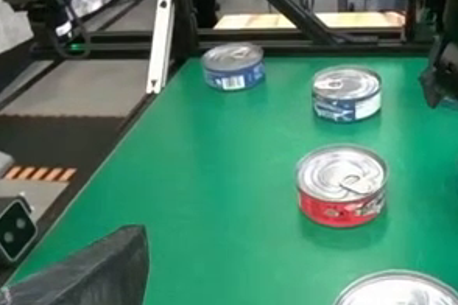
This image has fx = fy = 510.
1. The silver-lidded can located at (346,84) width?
0.079 metres
